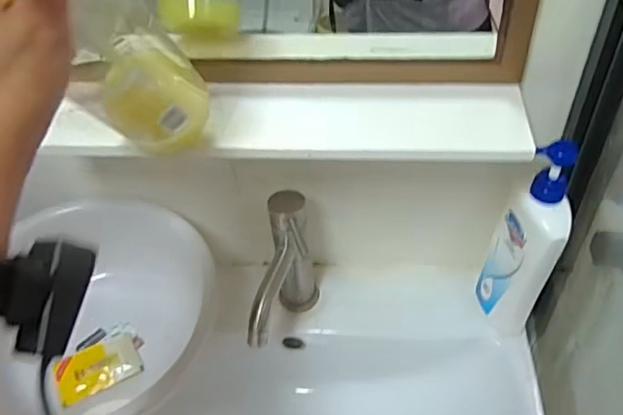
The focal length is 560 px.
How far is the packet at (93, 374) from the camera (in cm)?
71.1
